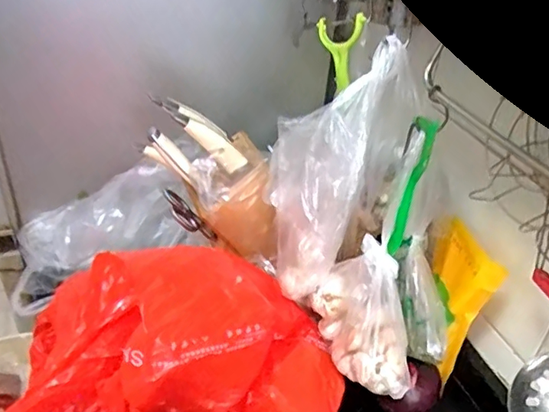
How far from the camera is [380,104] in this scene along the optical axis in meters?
0.550

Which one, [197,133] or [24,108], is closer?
[197,133]

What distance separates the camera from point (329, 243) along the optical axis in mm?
579

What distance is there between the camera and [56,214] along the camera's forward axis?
33.33 inches

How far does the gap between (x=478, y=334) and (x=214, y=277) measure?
0.372m

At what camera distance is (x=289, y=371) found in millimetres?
598

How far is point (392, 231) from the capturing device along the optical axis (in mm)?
551

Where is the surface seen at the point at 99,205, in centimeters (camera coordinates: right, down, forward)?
(-24.7, -0.1, 75.2)

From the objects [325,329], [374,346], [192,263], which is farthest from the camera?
[325,329]

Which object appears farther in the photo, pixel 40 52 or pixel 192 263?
pixel 40 52

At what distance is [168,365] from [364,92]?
0.324 metres

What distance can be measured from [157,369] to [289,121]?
0.940ft

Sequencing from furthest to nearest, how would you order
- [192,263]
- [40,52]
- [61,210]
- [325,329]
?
1. [61,210]
2. [40,52]
3. [325,329]
4. [192,263]

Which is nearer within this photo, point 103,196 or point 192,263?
point 192,263

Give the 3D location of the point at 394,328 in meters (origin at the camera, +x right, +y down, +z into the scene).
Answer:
(0.132, 0.135, 0.583)

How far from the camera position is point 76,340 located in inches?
21.42

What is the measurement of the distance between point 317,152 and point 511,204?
205mm

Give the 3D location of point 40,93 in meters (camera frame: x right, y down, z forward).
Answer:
(-0.341, -0.163, 0.772)

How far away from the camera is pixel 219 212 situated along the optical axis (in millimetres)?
663

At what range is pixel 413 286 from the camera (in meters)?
0.598

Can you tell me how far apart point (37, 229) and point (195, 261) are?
0.455 m

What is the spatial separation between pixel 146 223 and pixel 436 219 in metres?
0.442

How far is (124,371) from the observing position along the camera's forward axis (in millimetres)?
467
